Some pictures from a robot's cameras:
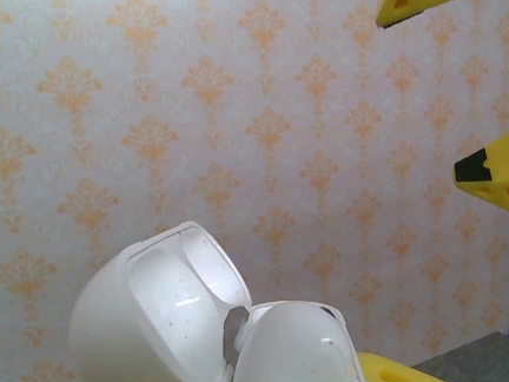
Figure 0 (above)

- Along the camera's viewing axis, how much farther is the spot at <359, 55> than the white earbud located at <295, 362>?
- approx. 54.7 cm
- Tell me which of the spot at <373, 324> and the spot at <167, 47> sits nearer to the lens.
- the spot at <167, 47>
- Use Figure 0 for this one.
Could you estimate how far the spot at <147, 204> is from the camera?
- approx. 52.6 cm
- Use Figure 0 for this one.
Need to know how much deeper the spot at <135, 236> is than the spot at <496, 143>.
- approx. 31.7 cm
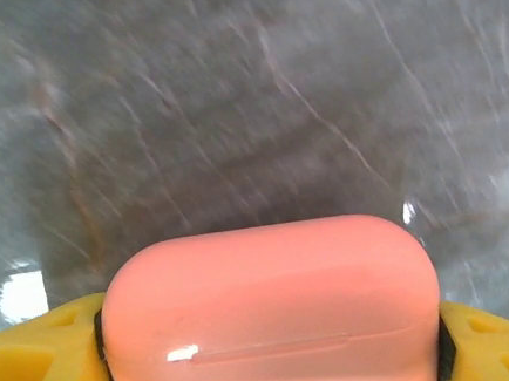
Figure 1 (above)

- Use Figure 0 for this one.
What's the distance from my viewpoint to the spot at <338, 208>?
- approx. 63.2 cm
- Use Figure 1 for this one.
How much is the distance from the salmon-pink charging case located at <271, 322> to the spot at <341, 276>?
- approx. 1.3 cm
